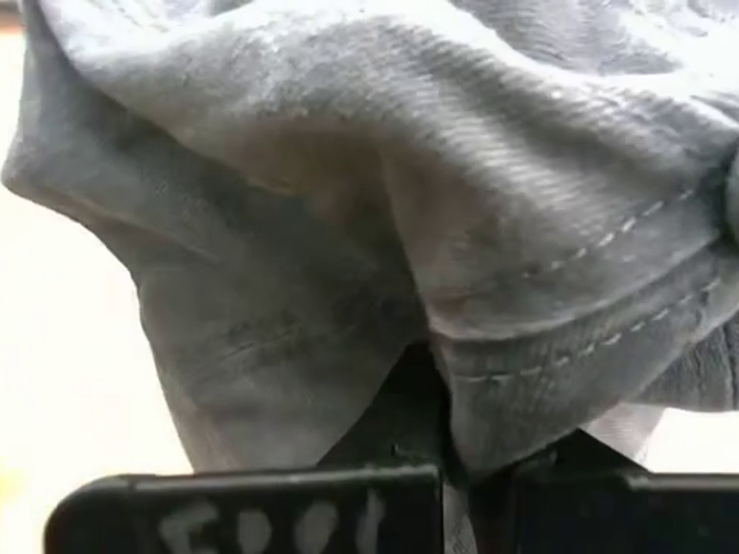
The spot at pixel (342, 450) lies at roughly 0.064 m from the camera.
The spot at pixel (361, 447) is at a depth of 0.065 m.
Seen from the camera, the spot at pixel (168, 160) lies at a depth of 0.097 m.
